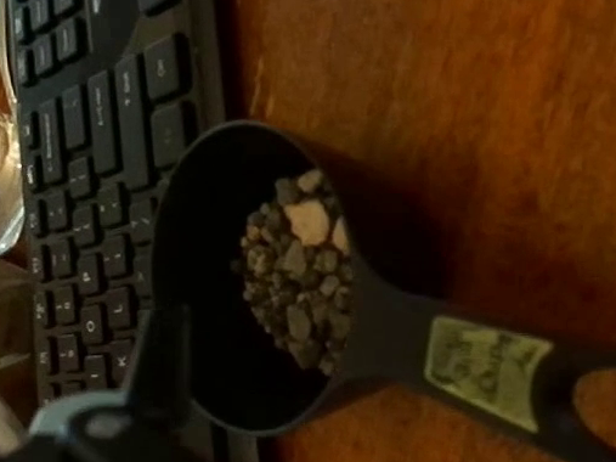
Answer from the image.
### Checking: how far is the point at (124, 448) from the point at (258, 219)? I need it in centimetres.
16.1 centimetres.

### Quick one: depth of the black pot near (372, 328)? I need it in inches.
7.7 inches.

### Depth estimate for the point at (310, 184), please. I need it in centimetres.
25.2 centimetres.

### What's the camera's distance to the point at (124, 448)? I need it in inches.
4.3 inches.

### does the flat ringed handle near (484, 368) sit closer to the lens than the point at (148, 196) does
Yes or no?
Yes.

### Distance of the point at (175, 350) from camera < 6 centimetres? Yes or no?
No.

